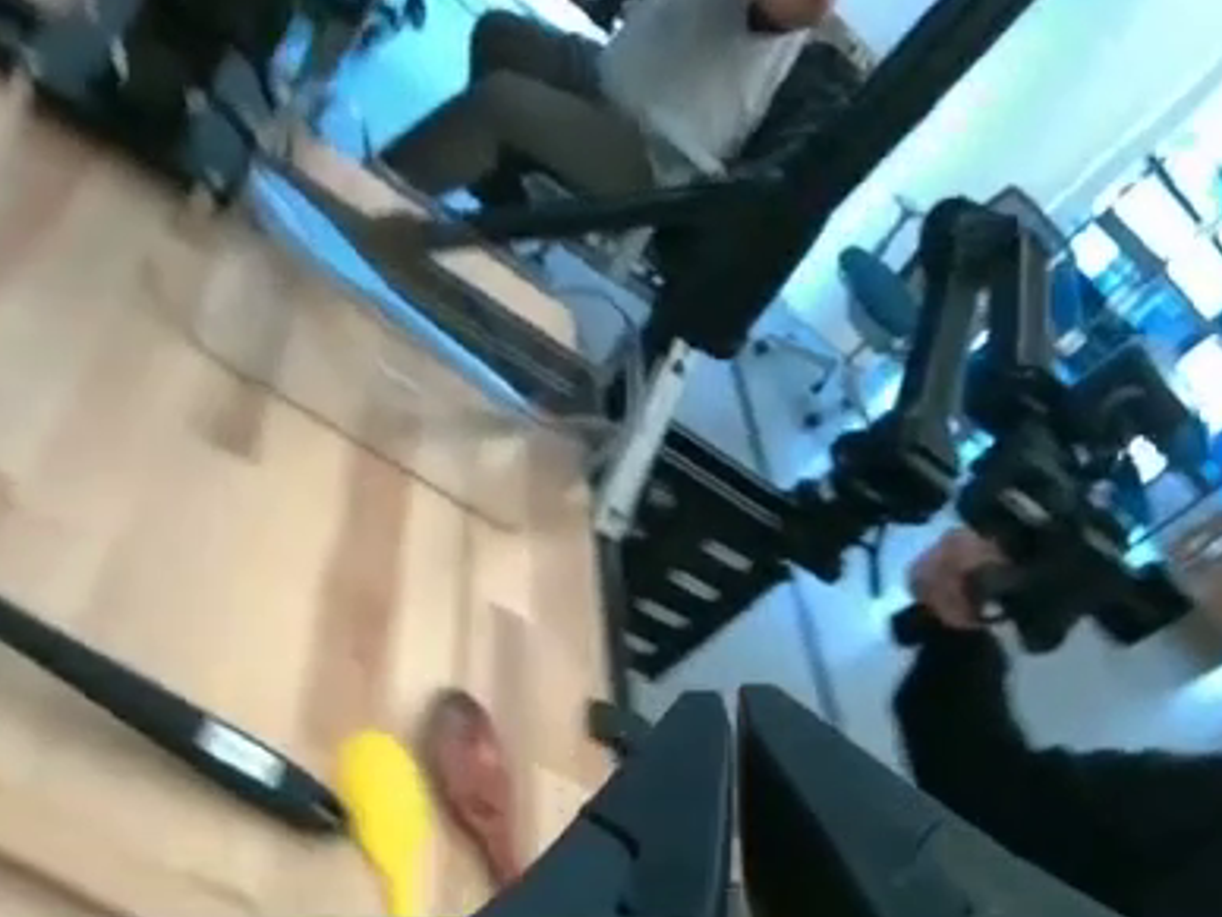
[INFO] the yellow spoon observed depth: 43.8cm
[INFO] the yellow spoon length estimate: 8.0cm
